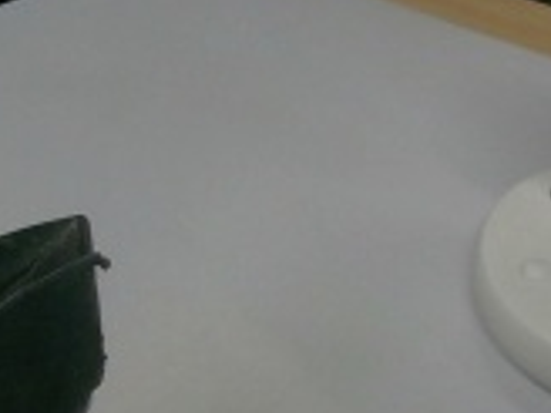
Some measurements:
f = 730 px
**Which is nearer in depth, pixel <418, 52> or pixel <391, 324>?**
Pixel <391, 324>.

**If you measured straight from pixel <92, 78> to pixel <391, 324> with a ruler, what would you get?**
27.4 cm.

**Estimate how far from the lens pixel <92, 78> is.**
47.5 cm.

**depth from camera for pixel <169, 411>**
27.6 cm.

